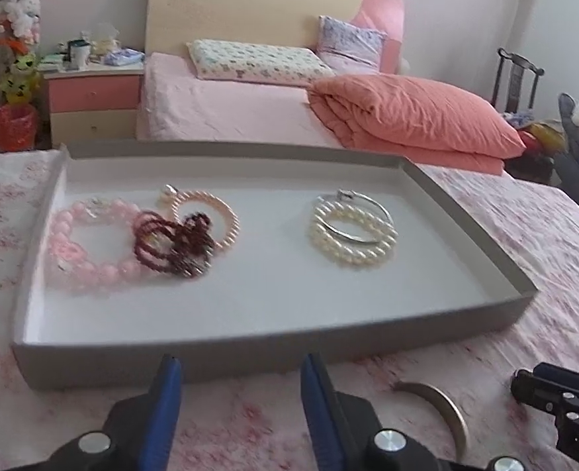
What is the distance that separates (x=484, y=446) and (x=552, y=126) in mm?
2436

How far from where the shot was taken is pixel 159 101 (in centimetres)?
140.8

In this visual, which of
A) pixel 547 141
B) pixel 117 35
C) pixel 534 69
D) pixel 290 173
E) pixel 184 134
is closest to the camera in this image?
pixel 290 173

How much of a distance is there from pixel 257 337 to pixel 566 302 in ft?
1.072

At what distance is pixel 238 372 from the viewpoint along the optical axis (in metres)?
0.190

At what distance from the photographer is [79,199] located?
28.7 centimetres

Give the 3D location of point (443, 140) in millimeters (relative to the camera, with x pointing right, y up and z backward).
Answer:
(511, 316, -1258)

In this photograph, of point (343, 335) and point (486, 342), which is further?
point (486, 342)

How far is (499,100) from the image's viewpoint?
2440mm

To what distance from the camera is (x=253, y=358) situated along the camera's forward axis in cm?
18.4

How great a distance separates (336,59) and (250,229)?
2.030m

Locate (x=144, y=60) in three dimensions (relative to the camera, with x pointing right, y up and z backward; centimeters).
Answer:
(-68.5, 87.4, -178.2)

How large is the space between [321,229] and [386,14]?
2391 millimetres

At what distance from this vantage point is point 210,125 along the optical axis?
1268mm

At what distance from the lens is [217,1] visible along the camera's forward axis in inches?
72.87

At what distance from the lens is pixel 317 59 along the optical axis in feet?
6.463

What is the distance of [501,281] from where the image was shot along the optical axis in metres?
0.294

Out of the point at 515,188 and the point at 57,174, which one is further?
the point at 515,188

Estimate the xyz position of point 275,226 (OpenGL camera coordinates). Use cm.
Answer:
(-1.0, 0.7, -30.9)

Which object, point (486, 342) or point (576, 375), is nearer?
point (576, 375)

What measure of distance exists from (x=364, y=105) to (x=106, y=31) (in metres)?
1.434

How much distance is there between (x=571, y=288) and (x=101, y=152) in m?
0.469

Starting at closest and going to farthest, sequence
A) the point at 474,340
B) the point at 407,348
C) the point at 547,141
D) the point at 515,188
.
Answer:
the point at 407,348 → the point at 474,340 → the point at 515,188 → the point at 547,141
